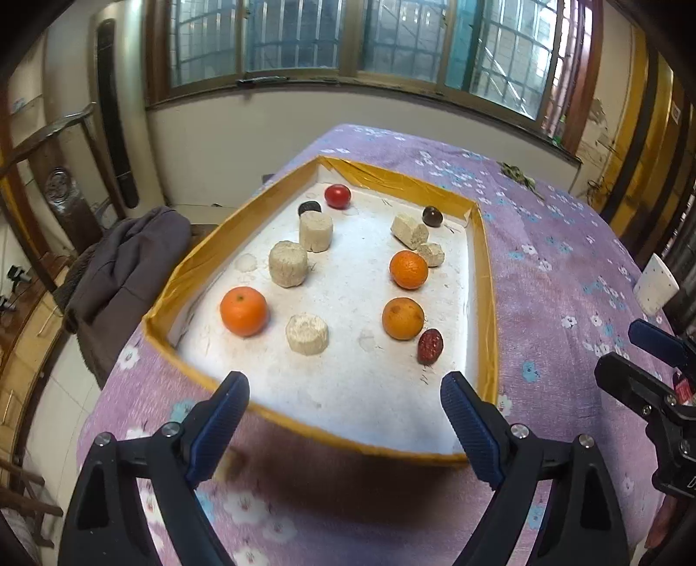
[request] Depth reading at the yellow-rimmed white tray @ [487, 279]?
[reply] 21.0cm
[request] What's the camera's distance to the red tomato @ [337, 196]?
[reply] 29.7cm
[request] For the grey coat @ [126, 266] and the red date @ [429, 345], how much farther from the camera is the first?
[reply] 30.2cm
[request] is the camera less than 200cm away from pixel [299, 139]
[reply] yep
[request] Distance of pixel [163, 106] from the lens?
[reply] 107.7cm
[request] Can you tell if pixel [234, 181] is closer to the camera than pixel [139, 277]?
[reply] nope
[request] What's the camera's distance to pixel [441, 261]?
[reply] 25.5cm
